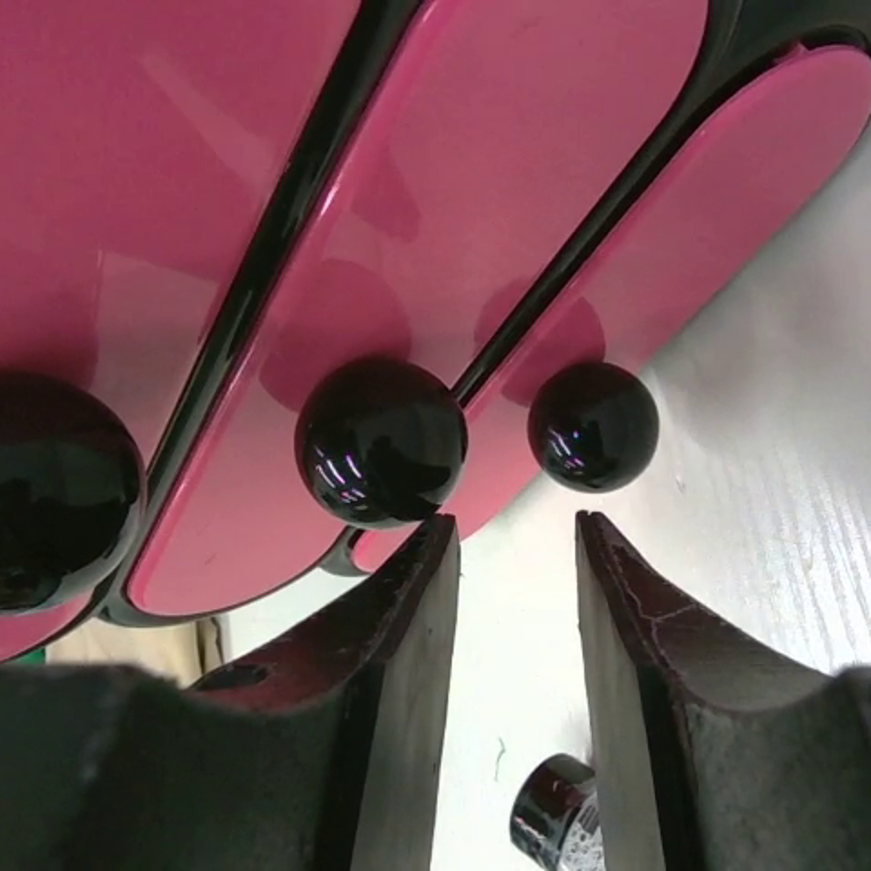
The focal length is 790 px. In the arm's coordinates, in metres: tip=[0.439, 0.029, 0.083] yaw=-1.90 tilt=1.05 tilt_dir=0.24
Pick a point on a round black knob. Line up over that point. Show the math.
Round black knob: pixel (2, 479)
Going straight down, the gripper lands at: (512, 526)
Gap right in the image ~ -0.003 m
Gap up in the image ~ 0.016 m
Image right, in the arm's axes = (cos(yaw), sin(yaw)) = (cos(-1.90), sin(-1.90)) = (-0.323, -0.946)
Image up, in the arm's axes = (-sin(yaw), cos(yaw)) = (0.946, -0.323)
Move = gap right * image right + gap up * image up = -0.003 * (-0.323, -0.946) + 0.016 * (0.946, -0.323) = (0.016, -0.002) m
New position = tip + move = (0.439, 0.029) + (0.016, -0.002) = (0.455, 0.027) m
Distance to move = sqrt(0.016**2 + (-0.002)**2) = 0.016 m
Already lined up (within 0.02 m)? 0.016 < 0.02, so yes
